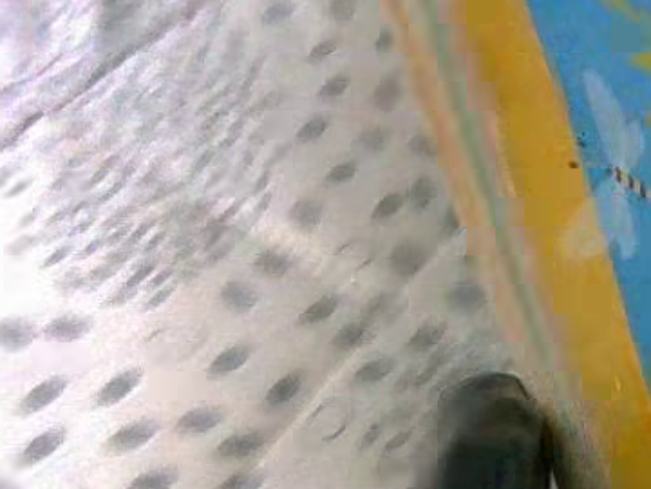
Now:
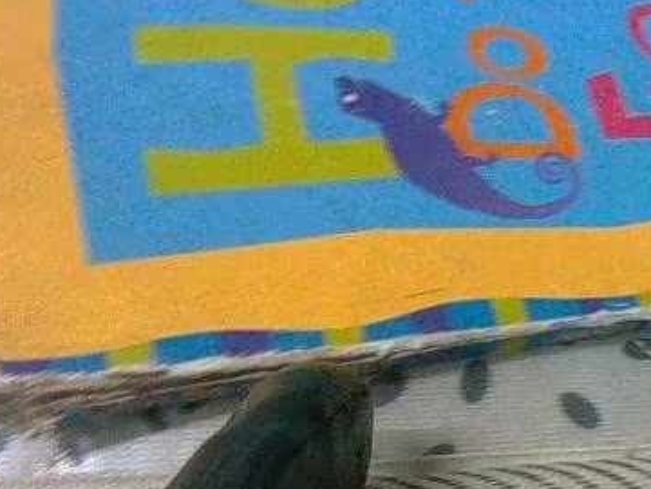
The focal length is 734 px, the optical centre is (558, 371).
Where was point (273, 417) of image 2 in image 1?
on the gripper
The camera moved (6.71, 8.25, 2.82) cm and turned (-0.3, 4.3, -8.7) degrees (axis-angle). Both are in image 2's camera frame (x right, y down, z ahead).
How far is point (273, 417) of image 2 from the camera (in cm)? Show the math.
Same point in image 1: it moves with the camera, so can't triangulate
Depth by eye ≈ 7.7 cm
